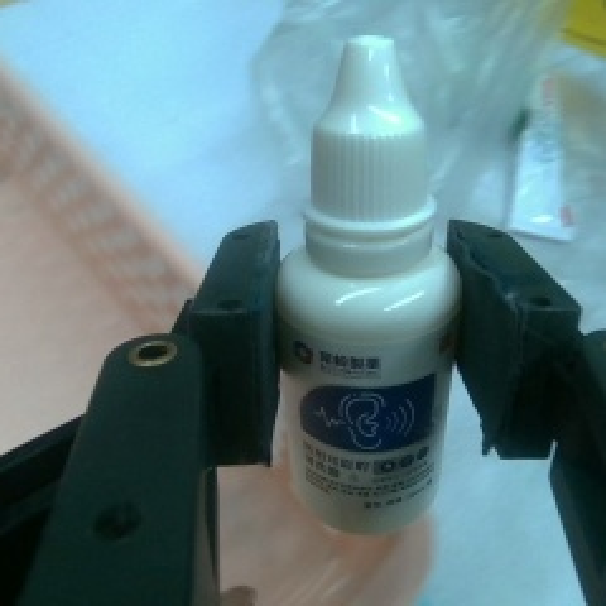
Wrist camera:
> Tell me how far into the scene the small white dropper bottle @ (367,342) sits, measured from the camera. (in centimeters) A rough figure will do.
about 9 cm
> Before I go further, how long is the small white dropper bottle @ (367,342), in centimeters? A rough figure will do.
about 9 cm
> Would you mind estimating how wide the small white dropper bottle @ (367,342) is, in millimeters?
about 33 mm
